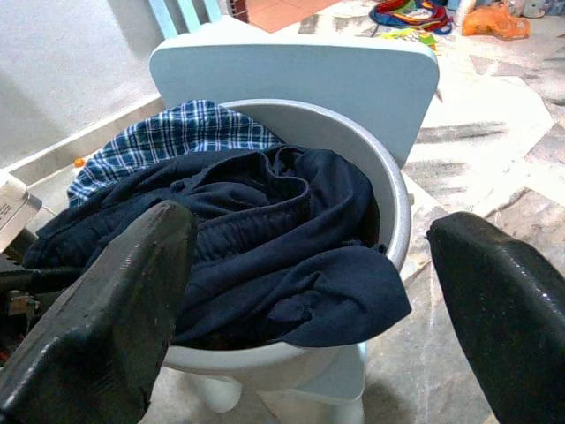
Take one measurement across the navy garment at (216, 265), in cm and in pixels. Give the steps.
Real size ≈ 20.5 cm
Edges: (214, 151), (218, 346)
Size in the image = √((218 − 214)² + (346 − 151)²) = 195 px
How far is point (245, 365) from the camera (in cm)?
27.3
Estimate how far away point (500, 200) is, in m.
1.03
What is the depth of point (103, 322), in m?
0.06
